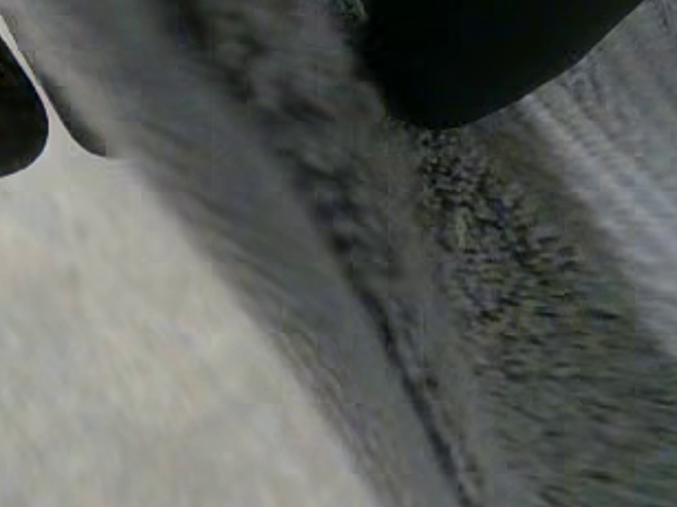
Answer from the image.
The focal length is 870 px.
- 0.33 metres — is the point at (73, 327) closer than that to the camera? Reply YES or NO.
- NO
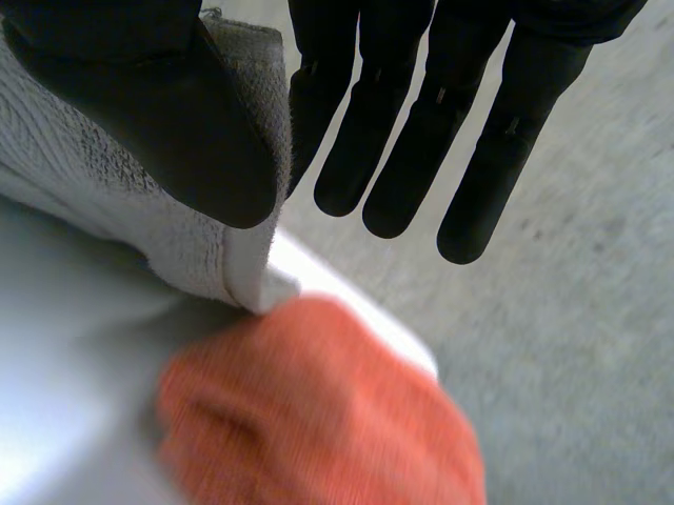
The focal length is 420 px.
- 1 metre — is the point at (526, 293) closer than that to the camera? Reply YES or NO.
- YES
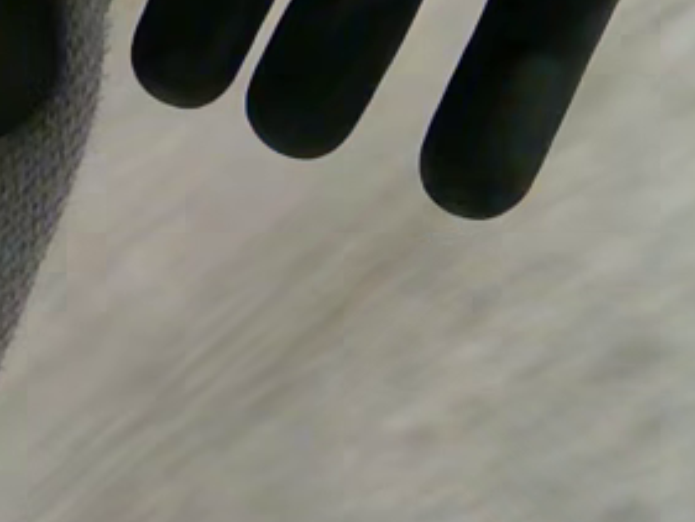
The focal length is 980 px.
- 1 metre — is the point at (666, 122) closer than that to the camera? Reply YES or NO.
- YES
